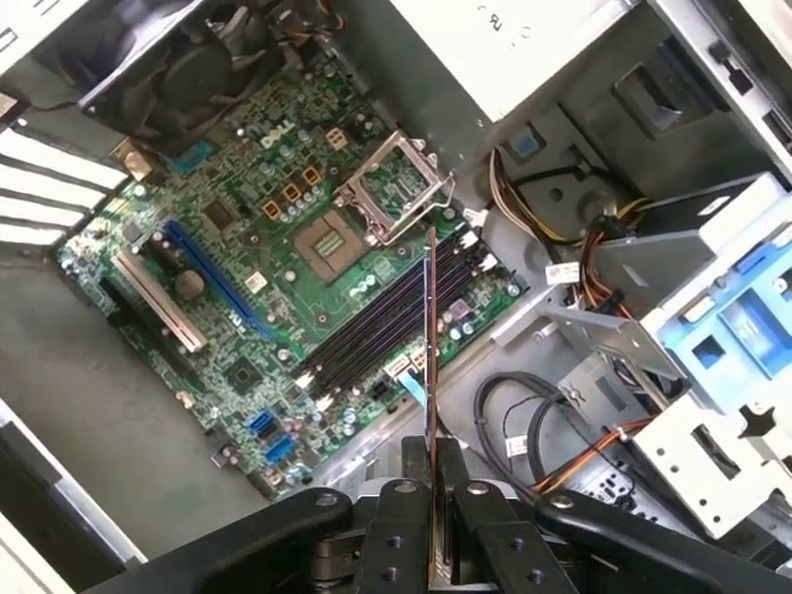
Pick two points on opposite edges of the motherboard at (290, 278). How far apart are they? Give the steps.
Real span ≈ 24.9 cm
Opposite edges: (163, 379), (436, 164)
Span in the image = √((436 - 163)² + (379 - 164)²) = 347 px
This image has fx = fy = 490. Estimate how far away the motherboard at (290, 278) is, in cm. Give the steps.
Distance = focal length × real span / span in the image = 490 × 24.9 / 347 = 35.2 cm
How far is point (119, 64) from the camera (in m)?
0.210
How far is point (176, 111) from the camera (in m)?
0.263
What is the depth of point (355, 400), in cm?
35.9
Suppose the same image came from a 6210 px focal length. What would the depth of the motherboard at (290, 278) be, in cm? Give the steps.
Distance = focal length × real span / span in the image = 6210 × 24.9 / 347 = 445.6 cm
